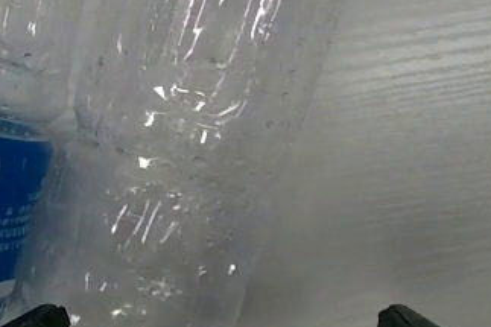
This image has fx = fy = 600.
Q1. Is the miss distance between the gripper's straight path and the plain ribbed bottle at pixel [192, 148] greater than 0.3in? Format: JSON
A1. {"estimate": true}

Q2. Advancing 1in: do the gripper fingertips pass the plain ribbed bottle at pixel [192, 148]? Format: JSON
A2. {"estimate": false}

